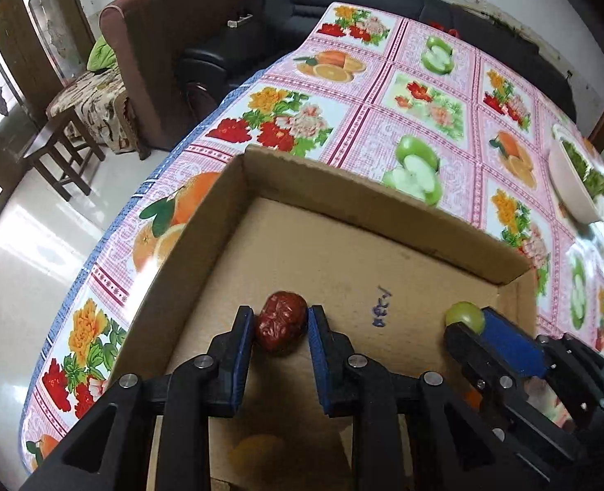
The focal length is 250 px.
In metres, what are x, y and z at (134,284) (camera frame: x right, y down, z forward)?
(-0.102, 0.024, 0.130)

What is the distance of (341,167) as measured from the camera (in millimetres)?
180

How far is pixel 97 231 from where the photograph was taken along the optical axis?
102.0cm

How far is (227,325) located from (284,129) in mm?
155

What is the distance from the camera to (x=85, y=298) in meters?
0.123

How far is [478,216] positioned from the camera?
0.557ft

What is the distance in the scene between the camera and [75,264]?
0.932 metres

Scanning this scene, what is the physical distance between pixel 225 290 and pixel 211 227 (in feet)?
0.115

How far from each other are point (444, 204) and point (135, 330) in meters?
0.211

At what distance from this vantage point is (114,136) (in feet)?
3.640

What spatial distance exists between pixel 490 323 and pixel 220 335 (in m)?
0.139

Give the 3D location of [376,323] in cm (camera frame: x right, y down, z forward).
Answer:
(4.1, 4.2, 12.9)

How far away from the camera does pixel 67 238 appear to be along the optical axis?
3.260 ft

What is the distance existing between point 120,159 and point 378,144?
163.4 cm

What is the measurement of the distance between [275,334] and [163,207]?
11.5 centimetres

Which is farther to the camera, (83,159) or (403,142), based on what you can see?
(83,159)

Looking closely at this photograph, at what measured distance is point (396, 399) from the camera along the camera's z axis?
0.065 m

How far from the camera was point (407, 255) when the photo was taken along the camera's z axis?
0.148 m

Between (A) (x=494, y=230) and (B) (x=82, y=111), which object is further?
(B) (x=82, y=111)

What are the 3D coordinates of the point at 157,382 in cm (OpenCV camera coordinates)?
(-4.8, 4.7, 6.6)

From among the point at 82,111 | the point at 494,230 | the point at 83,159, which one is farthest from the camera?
the point at 83,159

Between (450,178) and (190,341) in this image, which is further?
(450,178)

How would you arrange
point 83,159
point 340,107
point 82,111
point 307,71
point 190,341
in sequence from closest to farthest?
point 190,341 < point 340,107 < point 307,71 < point 82,111 < point 83,159
